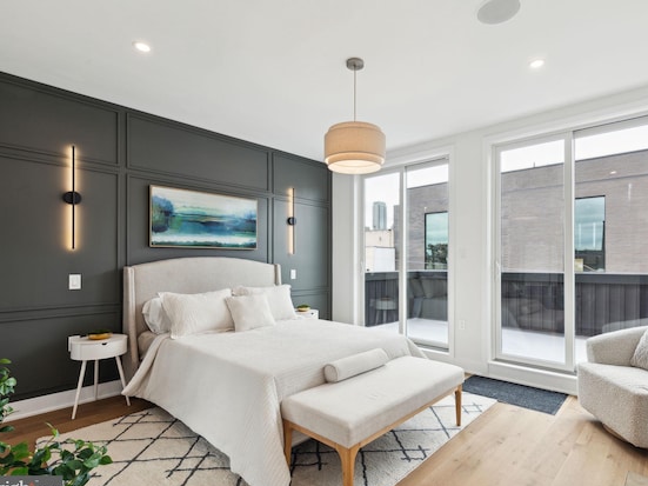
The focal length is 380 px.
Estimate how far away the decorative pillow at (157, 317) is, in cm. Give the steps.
Endpoints: (150, 299), (160, 334)
Physical size ≈ 32.5 cm
Size in the image = √((160 - 150)² + (334 - 299)²) = 36 px
Distance = focal length · physical size / size in the image = 380 · 32.5 / 36 = 343.1 cm
